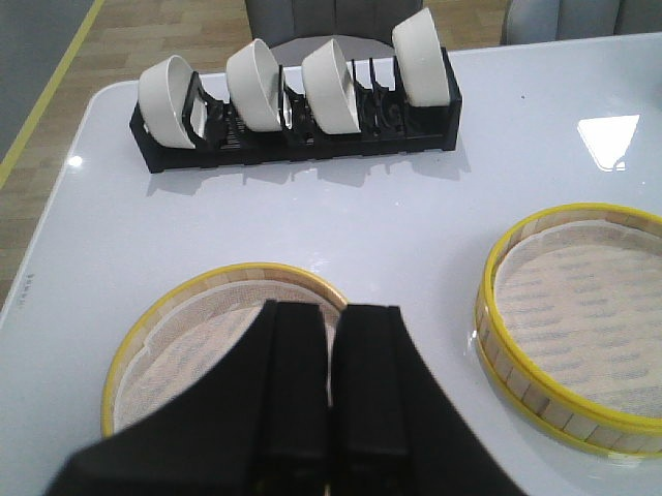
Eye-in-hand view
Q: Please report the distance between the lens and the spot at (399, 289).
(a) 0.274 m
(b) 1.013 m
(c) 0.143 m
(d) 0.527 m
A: d
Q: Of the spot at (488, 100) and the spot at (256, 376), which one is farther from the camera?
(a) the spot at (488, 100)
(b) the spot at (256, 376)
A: a
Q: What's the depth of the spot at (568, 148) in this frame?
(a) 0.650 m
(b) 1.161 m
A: a
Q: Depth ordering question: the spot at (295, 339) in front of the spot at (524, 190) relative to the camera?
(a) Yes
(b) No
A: a
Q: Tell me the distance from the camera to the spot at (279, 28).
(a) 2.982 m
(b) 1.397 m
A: b
